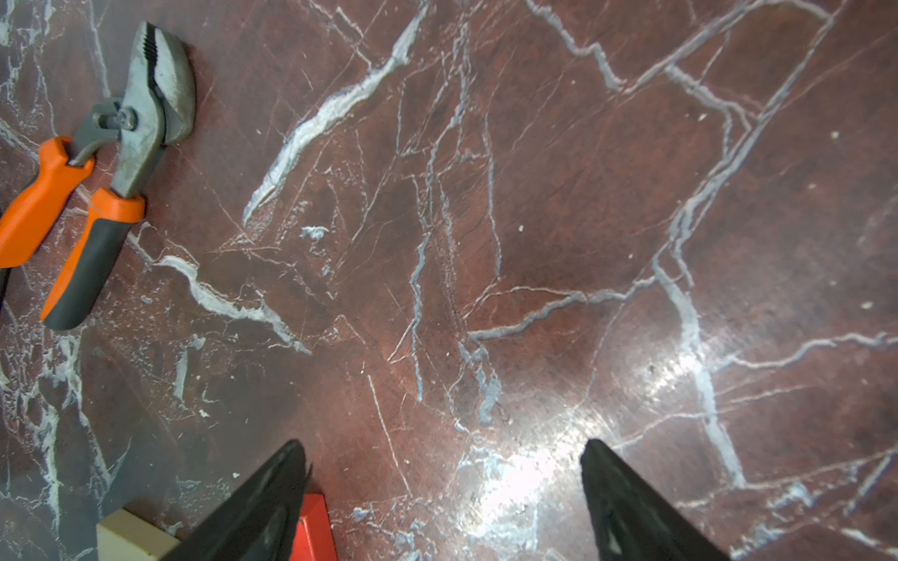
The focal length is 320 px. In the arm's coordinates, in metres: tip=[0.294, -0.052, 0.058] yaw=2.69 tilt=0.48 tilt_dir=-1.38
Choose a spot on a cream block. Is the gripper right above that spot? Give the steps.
Cream block: at (131, 540)
Going straight down, the gripper lands at: (476, 388)
Offset right in the picture ≈ -0.233 m
Offset up in the picture ≈ -0.127 m
Picture right, in the arm's axes = (cos(yaw), sin(yaw)) = (cos(2.69), sin(2.69)) = (-0.900, 0.436)
Picture up, in the arm's axes = (-sin(yaw), cos(yaw)) = (-0.436, -0.900)
Move = offset right × picture right + offset up × picture up = -0.233 × (-0.900, 0.436) + (-0.127) × (-0.436, -0.900) = (0.265, 0.013) m
Target = tip + move = (0.294, -0.052) + (0.265, 0.013) = (0.559, -0.039) m
Distance to move = √(0.265² + 0.013²) = 0.265 m
Lined up (within 0.02 m)? 0.265 ≥ 0.02, so no
